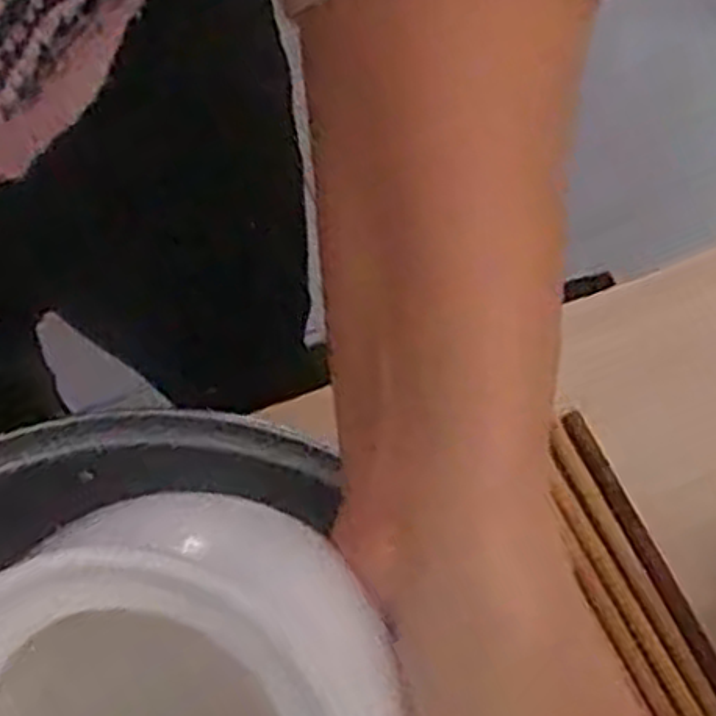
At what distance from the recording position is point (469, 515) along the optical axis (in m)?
0.207

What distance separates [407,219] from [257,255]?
1.200ft

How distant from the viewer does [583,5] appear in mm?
229

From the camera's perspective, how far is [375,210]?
0.222 metres

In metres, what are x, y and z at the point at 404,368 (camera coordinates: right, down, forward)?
(0.010, 0.002, 0.216)

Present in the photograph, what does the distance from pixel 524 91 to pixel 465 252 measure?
0.038 m

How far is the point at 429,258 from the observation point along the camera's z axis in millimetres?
217

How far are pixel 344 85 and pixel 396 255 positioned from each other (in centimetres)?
4.1

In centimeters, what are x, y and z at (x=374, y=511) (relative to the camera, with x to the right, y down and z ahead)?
(0.3, 3.3, 22.0)

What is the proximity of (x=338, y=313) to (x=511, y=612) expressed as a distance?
0.249 feet

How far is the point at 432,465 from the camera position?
0.211 metres

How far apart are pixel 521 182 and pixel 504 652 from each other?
0.097 metres

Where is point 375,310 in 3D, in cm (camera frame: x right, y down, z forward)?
(0.4, -1.0, 22.1)

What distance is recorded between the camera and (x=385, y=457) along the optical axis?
0.218 meters

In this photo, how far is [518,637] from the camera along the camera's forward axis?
0.206 metres

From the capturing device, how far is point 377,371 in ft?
0.724

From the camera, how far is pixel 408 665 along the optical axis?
21.3 centimetres

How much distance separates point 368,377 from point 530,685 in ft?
0.239
